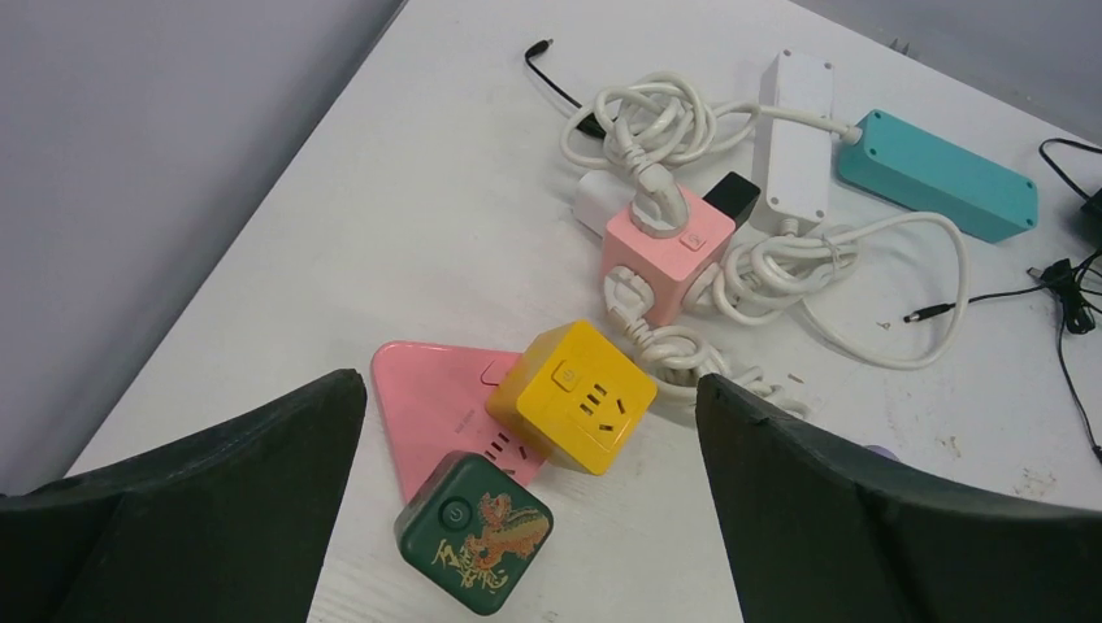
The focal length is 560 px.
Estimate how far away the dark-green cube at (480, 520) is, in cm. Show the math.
True size ≈ 5.5 cm
Edge pixels: (434, 581), (512, 479)
Apparent size = sqrt((512 - 434)^2 + (581 - 479)^2) = 128 px
Distance = focal length * true size / apparent size = 560 * 5.5 / 128 = 24.1 cm
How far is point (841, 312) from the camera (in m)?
0.43
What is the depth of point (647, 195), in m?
0.32
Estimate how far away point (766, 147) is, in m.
0.43
